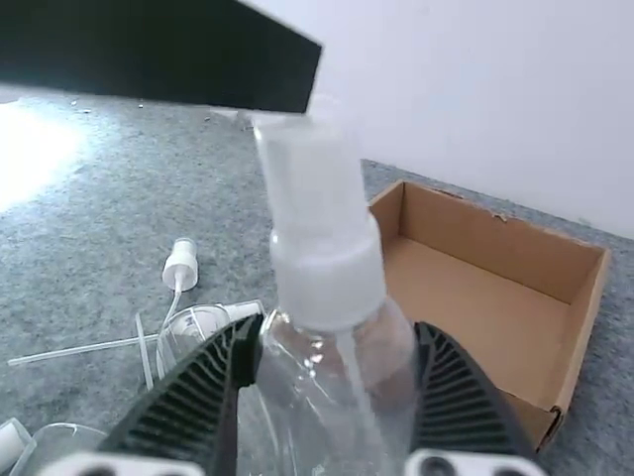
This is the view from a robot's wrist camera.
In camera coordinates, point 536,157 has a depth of 0.437 m.
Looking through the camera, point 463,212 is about 0.358 m away.
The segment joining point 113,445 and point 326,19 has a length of 0.487 m.
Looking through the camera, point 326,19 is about 0.482 m away.
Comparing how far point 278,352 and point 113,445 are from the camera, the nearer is point 113,445.
